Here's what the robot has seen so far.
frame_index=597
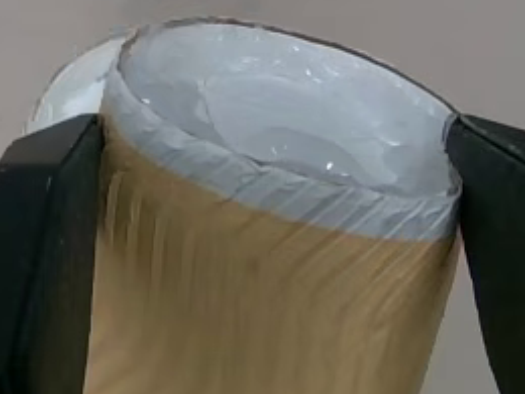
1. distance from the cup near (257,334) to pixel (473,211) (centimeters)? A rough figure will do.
3 centimeters
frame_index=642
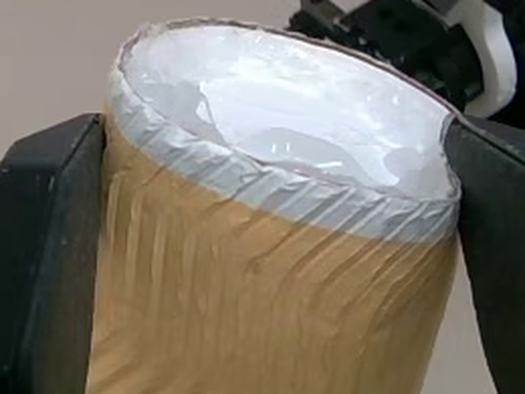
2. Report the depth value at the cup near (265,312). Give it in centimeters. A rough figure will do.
9 centimeters
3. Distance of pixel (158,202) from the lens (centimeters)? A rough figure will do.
9 centimeters
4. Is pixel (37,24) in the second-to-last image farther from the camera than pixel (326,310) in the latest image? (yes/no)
yes
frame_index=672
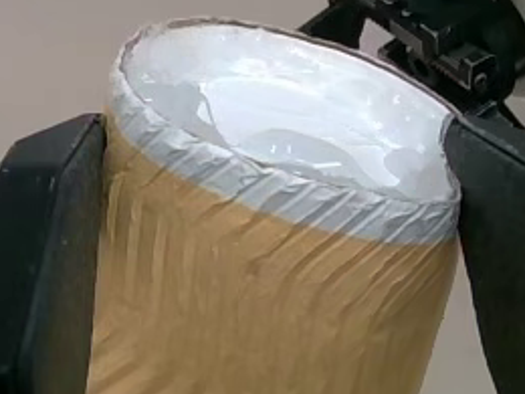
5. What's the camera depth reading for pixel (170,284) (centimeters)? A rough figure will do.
9 centimeters
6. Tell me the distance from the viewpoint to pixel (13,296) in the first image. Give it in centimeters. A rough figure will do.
7 centimeters
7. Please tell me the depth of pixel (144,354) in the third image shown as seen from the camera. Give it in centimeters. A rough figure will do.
10 centimeters
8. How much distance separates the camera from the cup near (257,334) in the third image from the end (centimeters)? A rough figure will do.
10 centimeters
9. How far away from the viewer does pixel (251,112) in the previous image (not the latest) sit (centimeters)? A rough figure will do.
11 centimeters
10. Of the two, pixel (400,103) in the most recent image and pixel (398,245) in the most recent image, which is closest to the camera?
pixel (398,245) in the most recent image
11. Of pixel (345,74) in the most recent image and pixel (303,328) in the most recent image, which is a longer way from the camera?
pixel (345,74) in the most recent image
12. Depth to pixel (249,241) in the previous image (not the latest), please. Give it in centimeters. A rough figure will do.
9 centimeters
